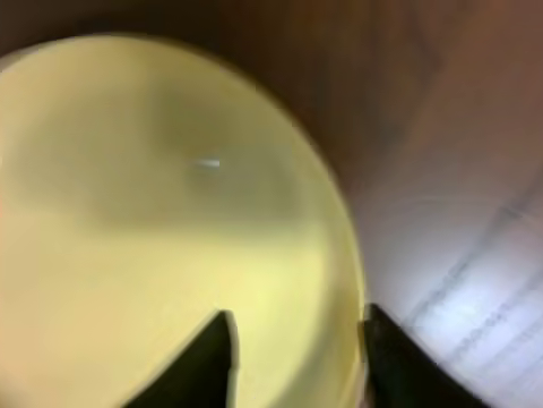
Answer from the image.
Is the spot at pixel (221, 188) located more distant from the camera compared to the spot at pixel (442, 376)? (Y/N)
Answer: Y.
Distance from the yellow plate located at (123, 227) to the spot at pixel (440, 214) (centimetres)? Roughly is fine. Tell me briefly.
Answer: Roughly 13 centimetres in a straight line.
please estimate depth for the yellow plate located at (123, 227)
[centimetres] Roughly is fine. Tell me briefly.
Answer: Roughly 15 centimetres.
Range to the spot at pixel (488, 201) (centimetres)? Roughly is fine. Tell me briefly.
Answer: It's roughly 13 centimetres from the lens.
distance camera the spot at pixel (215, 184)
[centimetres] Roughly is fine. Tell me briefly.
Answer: About 14 centimetres.
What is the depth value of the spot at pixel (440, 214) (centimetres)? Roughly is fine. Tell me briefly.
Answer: That's 14 centimetres.
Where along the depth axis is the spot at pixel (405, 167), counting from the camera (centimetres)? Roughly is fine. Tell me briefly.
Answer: That's 14 centimetres.
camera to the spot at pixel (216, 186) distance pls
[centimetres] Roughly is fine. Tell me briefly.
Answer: The depth is 14 centimetres.
